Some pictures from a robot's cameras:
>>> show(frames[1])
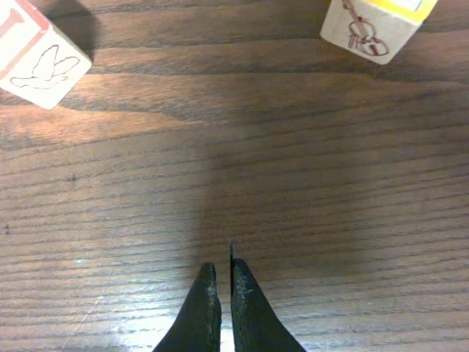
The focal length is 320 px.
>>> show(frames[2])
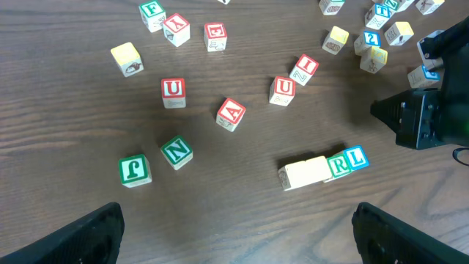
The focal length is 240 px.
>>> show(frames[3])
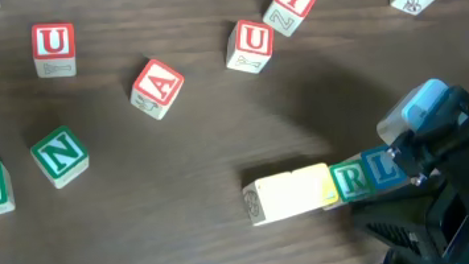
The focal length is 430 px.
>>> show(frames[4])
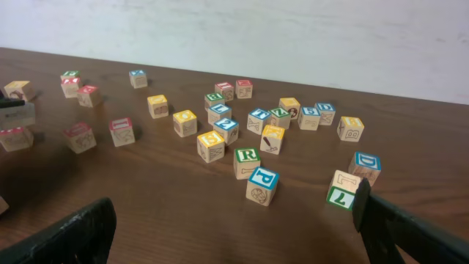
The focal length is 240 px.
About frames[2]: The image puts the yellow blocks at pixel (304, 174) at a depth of twelve inches.
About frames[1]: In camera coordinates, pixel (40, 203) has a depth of five inches.
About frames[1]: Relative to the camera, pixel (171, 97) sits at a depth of five inches.
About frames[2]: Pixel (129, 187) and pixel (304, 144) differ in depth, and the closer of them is pixel (129, 187).
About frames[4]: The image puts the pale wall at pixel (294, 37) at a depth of twenty-one inches.
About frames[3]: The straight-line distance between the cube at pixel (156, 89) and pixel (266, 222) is five inches.
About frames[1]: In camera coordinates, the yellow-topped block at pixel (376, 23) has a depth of four inches.
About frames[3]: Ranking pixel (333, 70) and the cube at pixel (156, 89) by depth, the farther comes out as pixel (333, 70).
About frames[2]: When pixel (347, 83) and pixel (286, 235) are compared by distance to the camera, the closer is pixel (286, 235).
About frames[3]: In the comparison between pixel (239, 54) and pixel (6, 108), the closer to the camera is pixel (6, 108).
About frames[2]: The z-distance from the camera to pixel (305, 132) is fourteen inches.
